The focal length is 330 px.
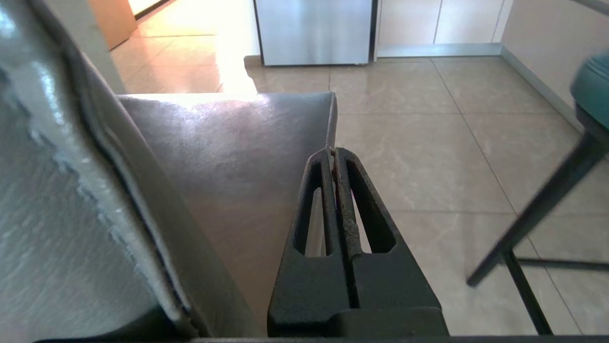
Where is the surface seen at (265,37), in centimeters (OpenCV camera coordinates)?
(-22.4, -76.0, 183.9)

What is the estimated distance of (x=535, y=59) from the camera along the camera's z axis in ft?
5.044

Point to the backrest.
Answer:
[59, 187]

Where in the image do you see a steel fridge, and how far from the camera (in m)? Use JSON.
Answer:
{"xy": [314, 23], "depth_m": 1.758}

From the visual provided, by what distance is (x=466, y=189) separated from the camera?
3.618 ft

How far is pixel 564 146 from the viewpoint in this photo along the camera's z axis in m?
1.247

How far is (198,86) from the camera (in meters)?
1.825

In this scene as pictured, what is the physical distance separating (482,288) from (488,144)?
2.186 feet

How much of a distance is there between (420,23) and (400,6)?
0.509 feet

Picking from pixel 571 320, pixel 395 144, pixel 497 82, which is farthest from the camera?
pixel 497 82

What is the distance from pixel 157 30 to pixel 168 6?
74.8cm

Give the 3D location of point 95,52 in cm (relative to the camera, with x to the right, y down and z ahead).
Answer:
(-49.1, -28.0, 76.0)

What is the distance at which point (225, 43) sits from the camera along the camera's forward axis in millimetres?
2340

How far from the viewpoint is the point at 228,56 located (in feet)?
7.062

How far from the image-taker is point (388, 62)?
6.295 ft

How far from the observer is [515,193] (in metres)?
1.076

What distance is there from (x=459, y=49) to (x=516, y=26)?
294 millimetres

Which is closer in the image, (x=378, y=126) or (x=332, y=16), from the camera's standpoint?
(x=378, y=126)

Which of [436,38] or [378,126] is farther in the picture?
[436,38]
